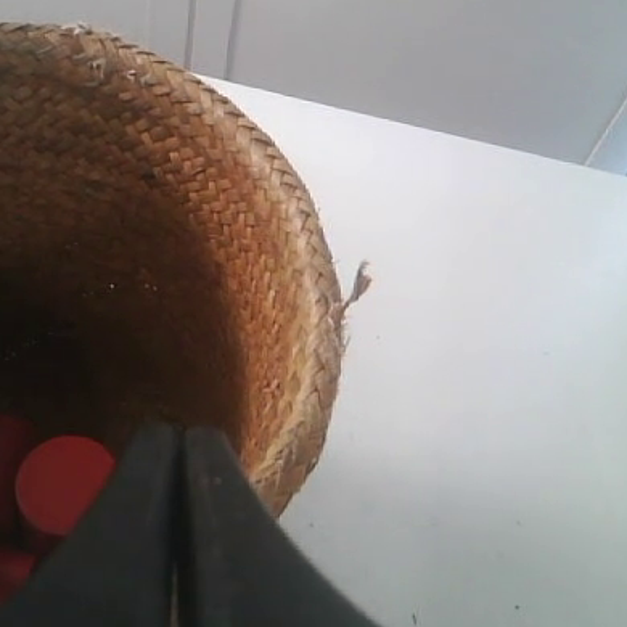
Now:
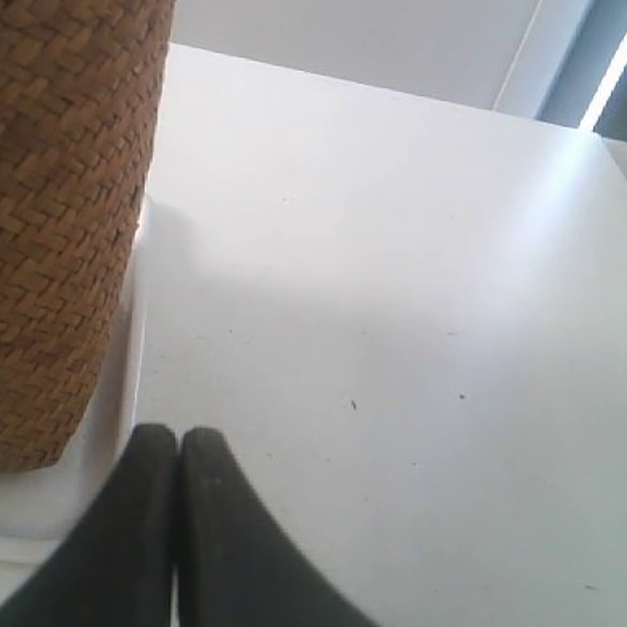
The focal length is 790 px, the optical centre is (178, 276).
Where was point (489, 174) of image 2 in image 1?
[600, 283]
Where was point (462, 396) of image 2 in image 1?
[523, 604]
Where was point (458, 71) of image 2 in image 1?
[607, 41]
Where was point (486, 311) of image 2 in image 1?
[565, 489]
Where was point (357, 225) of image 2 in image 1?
[450, 372]
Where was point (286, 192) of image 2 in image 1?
[383, 326]
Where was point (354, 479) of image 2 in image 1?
out of view
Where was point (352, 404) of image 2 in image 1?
[419, 617]
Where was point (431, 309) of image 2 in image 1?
[510, 490]
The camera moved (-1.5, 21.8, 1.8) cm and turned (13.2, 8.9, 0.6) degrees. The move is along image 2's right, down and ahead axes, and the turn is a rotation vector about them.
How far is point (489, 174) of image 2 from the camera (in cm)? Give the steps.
In image 1: (600, 283)
Lens distortion: small
Corrected for the turn = (600, 283) rotated by (-13.2, -8.9, -0.6) degrees = (463, 459)
Disparity in y = 459 - 174 = 285 px
Pixels from centre = 459 - 276 = 183 px
Depth = (focal length * move down - pixels from centre * move ahead) / disparity = (790 * 21.8 - 183 * 1.8) / 285 = (17222 - 329.4) / 285 = 16892.6 / 285 = 59.3 cm
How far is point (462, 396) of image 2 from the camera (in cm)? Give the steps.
In image 1: (523, 604)
Lens distortion: small
Corrected for the turn = (523, 604) rotated by (-13.2, -8.9, -0.6) degrees = (424, 813)
Disparity in y = 813 - 396 = 417 px
Pixels from centre = 813 - 276 = 537 px
Depth = (focal length * move down - pixels from centre * move ahead) / disparity = (790 * 21.8 - 537 * 1.8) / 417 = (17222 - 966.6) / 417 = 16255.4 / 417 = 39.0 cm
